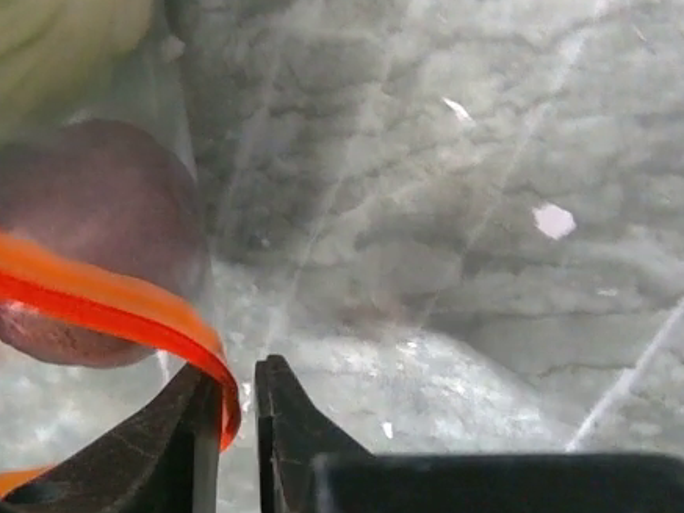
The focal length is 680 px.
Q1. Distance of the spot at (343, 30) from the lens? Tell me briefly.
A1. Along the camera's viewing axis, the spot at (343, 30) is 15.6 centimetres out.

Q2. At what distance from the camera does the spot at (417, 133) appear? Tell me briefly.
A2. The z-distance from the camera to the spot at (417, 133) is 15.2 centimetres.

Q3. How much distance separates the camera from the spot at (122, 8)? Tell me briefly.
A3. In camera coordinates, the spot at (122, 8) has a depth of 16.1 centimetres.

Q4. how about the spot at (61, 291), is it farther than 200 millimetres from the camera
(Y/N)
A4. N.

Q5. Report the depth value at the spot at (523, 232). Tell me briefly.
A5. The spot at (523, 232) lies at roughly 14.4 centimetres from the camera.

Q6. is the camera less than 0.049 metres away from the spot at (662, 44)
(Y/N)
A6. N.

